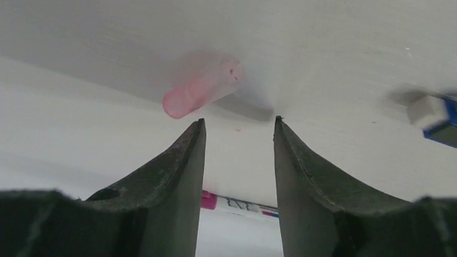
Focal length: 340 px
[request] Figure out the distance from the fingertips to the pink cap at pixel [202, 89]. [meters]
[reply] Around 0.025 m
